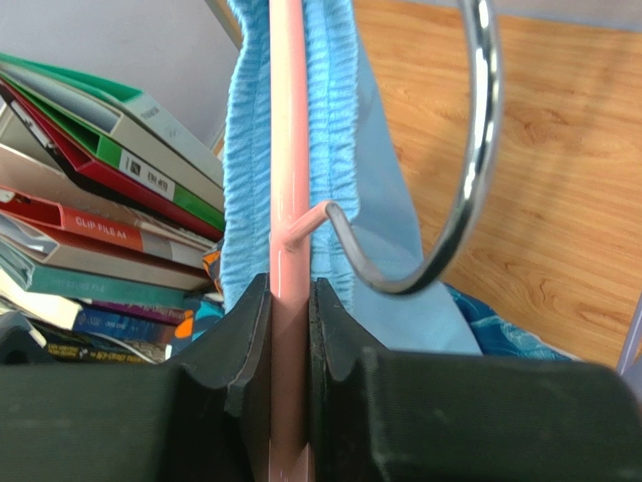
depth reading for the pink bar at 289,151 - 127 mm
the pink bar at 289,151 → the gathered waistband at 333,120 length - 38 mm
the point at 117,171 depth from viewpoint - 337 mm
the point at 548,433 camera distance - 32 mm
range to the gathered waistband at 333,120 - 159 mm
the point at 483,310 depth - 371 mm
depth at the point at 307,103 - 134 mm
